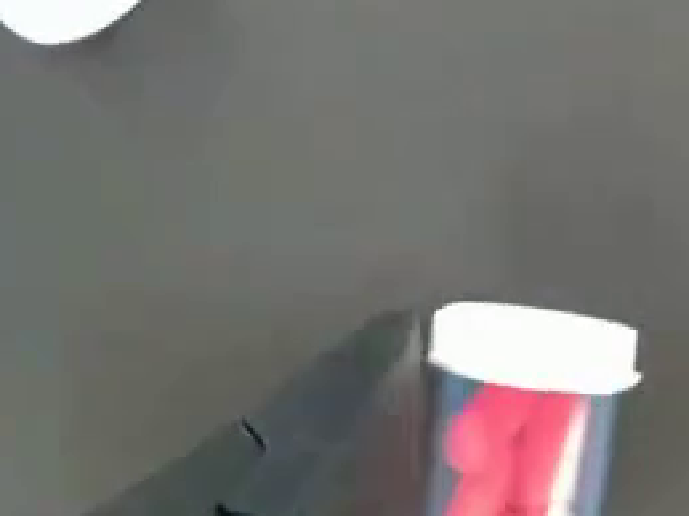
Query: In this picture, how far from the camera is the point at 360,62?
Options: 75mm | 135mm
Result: 135mm
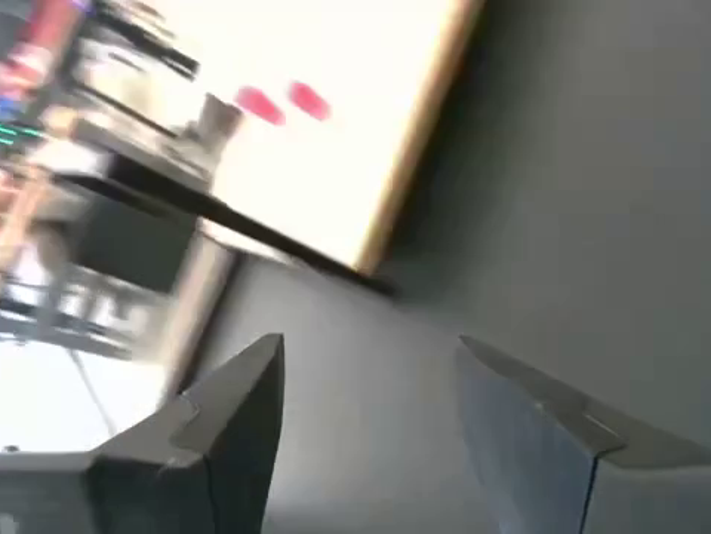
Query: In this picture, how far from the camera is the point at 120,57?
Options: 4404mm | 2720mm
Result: 2720mm
